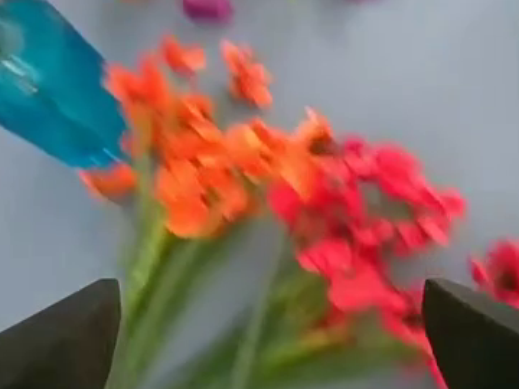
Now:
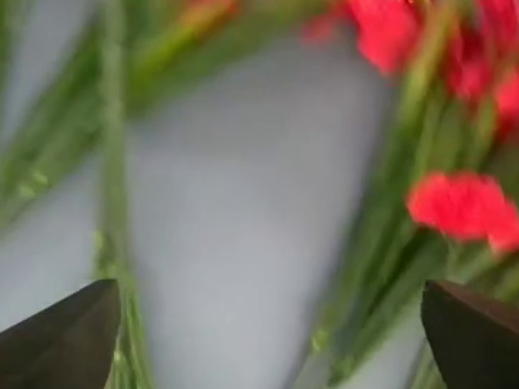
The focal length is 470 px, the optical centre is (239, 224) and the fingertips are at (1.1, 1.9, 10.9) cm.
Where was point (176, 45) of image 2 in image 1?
[295, 356]
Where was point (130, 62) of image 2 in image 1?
[258, 361]
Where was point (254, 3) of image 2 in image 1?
[360, 342]
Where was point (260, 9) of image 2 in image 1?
[363, 345]
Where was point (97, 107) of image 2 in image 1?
[226, 387]
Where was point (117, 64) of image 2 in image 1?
[249, 361]
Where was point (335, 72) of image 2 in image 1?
out of view
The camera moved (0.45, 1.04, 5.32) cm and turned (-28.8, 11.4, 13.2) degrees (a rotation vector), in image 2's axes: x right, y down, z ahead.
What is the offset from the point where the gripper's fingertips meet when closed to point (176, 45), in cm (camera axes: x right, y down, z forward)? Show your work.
Match in image 1: (295, 356)
Lens distortion: small
With the camera's turn undone = (295, 356) rotated by (28.8, -11.4, -13.2) degrees = (201, 111)
Parallax in y = 111 - 45 = 66 px
Pixels from centre = 111 - 224 = -113 px
Depth = (focal length * move down - pixels from centre * move ahead) / parallax = (470 * 1.04 - (-113) * 5.32) / 66 = (488.8 - (-601.16)) / 66 = 1089.96 / 66 = 16.5 cm
Right of the camera = (x - centre x) * depth / focal length = (176 - 239) * 16.5 / 470 = -2.2 cm
Down from the camera = (y - centre y) * depth / focal length = (45 - 224) * 16.5 / 470 = -6.3 cm
Offset = (right, down, depth) - fingertips = (-2.2, -6.3, 16.5) - (1.1, 1.9, 10.9) = (-3.3, -8.2, 5.6) cm
If I closed now, would that point be between the fingertips? no
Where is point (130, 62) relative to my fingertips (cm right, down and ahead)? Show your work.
Match in image 1: (258, 361)
Lens distortion: small
With the camera's turn undone = (258, 361) rotated by (28.8, -11.4, -13.2) degrees = (166, 124)
Parallax in y = 124 - 62 = 62 px
Pixels from centre = 124 - 224 = -100 px
Depth = (focal length * move down - pixels from centre * move ahead) / parallax = (470 * 1.04 - (-100) * 5.32) / 62 = (488.8 - (-532)) / 62 = 1020.8 / 62 = 16.5 cm
Right of the camera = (x - centre x) * depth / focal length = (130 - 239) * 16.5 / 470 = -3.8 cm
Down from the camera = (y - centre y) * depth / focal length = (62 - 224) * 16.5 / 470 = -5.7 cm
Offset = (right, down, depth) - fingertips = (-3.8, -5.7, 16.5) - (1.1, 1.9, 10.9) = (-4.9, -7.6, 5.6) cm
If I closed now, would that point be between the fingertips? no
